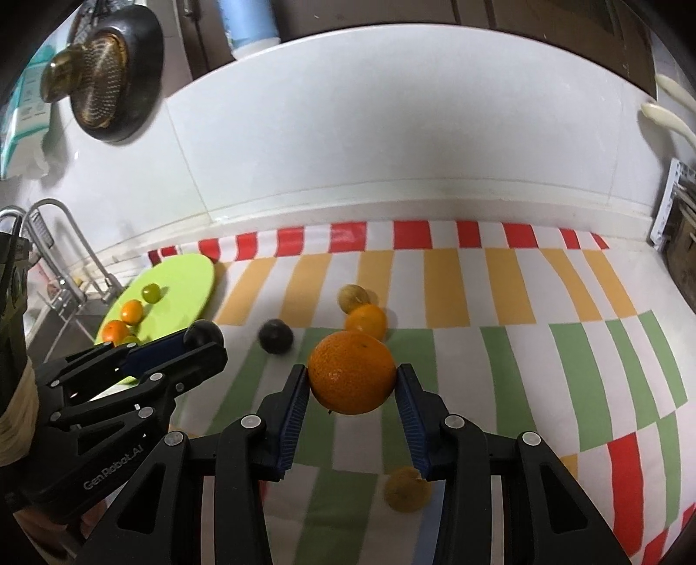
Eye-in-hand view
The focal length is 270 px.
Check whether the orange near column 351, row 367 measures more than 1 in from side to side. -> yes
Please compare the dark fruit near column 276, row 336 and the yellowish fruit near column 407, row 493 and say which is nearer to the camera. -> yellowish fruit
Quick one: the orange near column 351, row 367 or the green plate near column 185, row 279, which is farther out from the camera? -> green plate
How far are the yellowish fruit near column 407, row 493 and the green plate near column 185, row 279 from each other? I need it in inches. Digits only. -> 13.6
